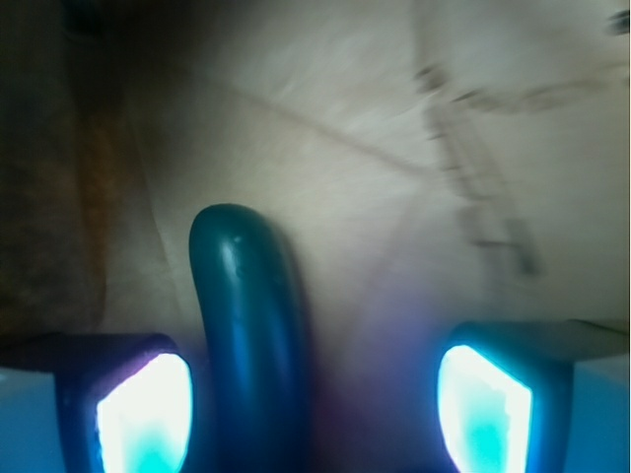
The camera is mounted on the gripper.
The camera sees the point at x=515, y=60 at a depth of 7.7 centimeters.
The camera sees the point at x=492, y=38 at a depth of 7.8 centimeters.
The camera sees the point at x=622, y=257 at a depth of 7.1 centimeters.
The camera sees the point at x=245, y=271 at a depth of 8.7 centimeters.
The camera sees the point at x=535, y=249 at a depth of 7.8 centimeters.
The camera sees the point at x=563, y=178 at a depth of 7.5 centimeters.
